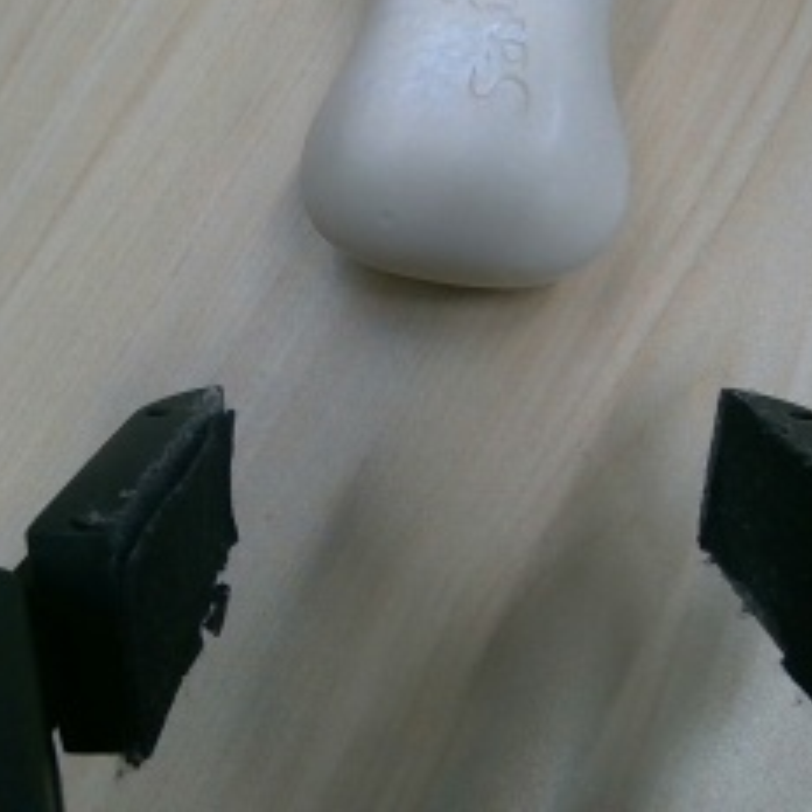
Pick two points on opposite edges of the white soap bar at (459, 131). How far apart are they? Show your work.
True span ~ 4.8 cm
Opposite edges: (309, 131), (624, 131)
Span in pixels = 624 - 309 = 315 px
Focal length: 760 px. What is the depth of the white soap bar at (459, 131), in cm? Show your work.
Distance = focal length * true span / span in pixels = 760 * 4.8 / 315 = 11.6 cm
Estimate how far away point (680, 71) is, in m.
0.141
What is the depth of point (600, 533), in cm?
12.4
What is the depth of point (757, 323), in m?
0.129
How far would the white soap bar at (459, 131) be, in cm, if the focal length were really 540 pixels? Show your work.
Distance = focal length * true span / span in pixels = 540 * 4.8 / 315 = 8.2 cm
